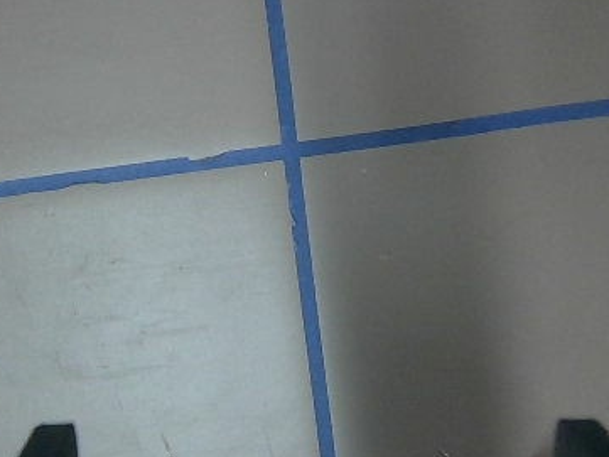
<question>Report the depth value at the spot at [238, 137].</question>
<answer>48.6 centimeters.</answer>
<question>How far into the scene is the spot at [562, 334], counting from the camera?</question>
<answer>It's 50.3 centimeters away.</answer>
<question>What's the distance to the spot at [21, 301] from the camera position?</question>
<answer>49.9 centimeters from the camera.</answer>
